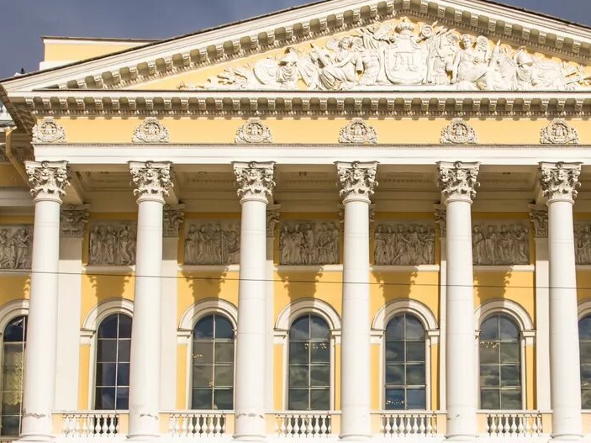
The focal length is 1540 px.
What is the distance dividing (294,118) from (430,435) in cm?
951

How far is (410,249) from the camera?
45.0 meters

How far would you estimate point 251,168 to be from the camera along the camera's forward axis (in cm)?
4230

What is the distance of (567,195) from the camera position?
4189cm

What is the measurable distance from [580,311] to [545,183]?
450cm

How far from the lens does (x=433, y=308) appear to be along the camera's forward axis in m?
44.4

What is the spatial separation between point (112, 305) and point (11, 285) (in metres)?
3.36

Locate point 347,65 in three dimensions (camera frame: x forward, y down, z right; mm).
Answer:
(42799, -4304, 1451)

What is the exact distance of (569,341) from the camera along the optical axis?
40.9 metres

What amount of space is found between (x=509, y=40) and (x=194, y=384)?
1330 centimetres

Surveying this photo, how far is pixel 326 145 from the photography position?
42632mm

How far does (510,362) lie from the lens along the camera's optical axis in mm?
44266

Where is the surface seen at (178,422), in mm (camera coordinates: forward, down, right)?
(42078, 5490, -3192)

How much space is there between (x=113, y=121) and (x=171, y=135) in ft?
5.33

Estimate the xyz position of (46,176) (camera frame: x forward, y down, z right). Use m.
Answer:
(42.57, -1.19, -6.74)

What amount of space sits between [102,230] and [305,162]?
695cm

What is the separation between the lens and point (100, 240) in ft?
150

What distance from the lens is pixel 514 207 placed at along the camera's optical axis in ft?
147
